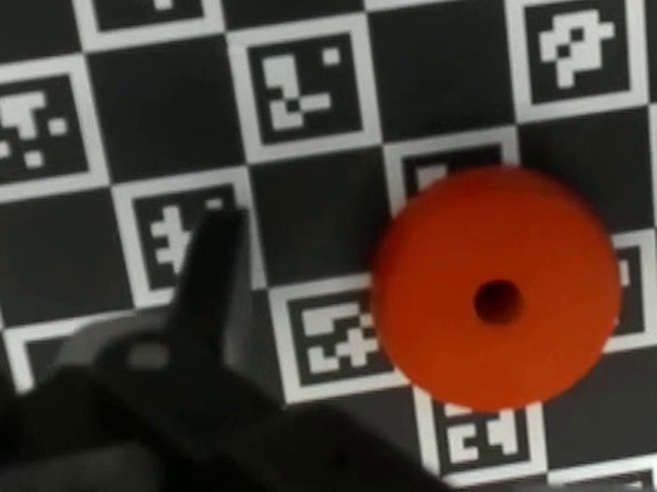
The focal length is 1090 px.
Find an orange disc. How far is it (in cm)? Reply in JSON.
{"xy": [496, 260], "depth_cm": 15.5}
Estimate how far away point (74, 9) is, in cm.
15.0
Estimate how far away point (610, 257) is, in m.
0.16
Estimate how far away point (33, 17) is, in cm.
15.0
